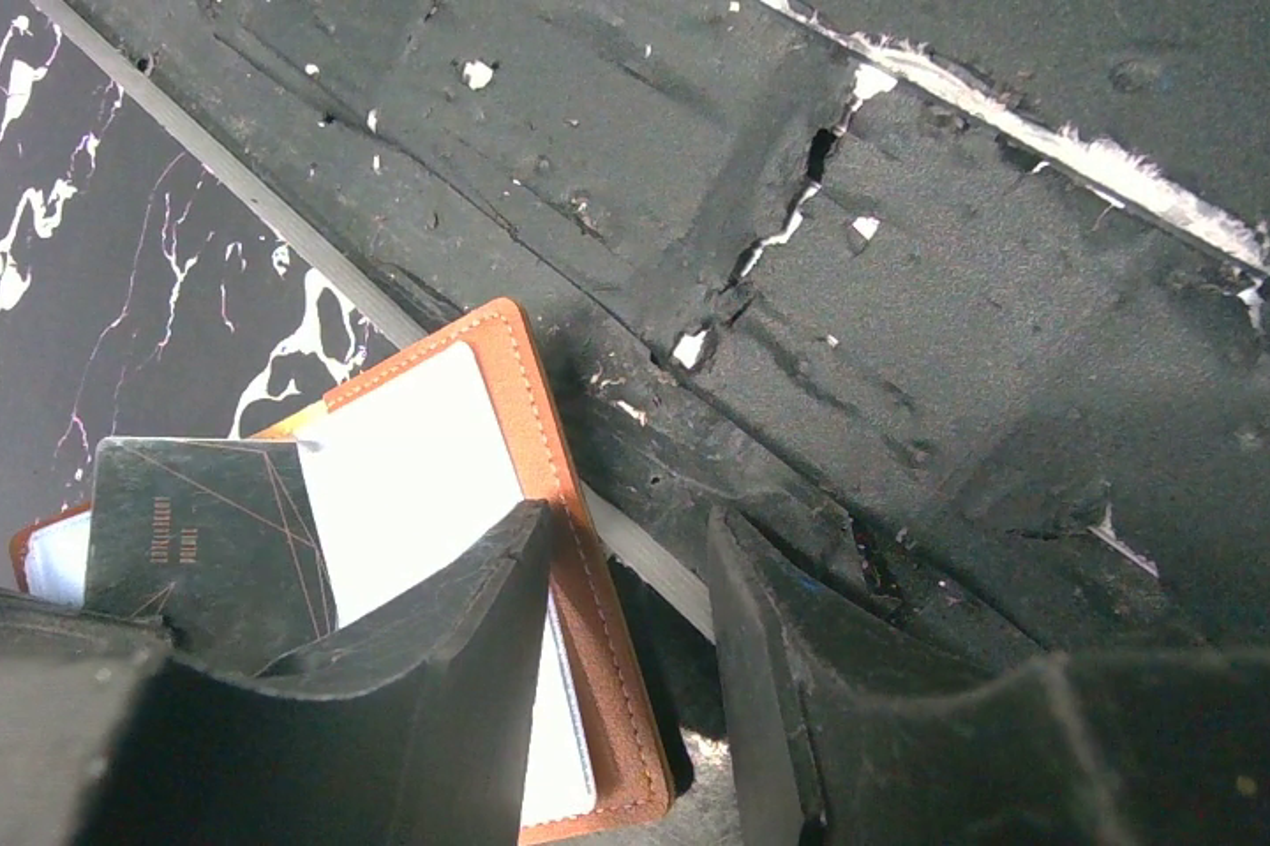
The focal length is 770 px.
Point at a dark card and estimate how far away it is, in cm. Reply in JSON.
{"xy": [203, 559], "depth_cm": 16.8}
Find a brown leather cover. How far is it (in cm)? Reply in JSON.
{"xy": [628, 762], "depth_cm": 13.9}
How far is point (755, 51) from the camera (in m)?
0.134
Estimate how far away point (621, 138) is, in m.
0.148
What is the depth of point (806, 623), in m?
0.086
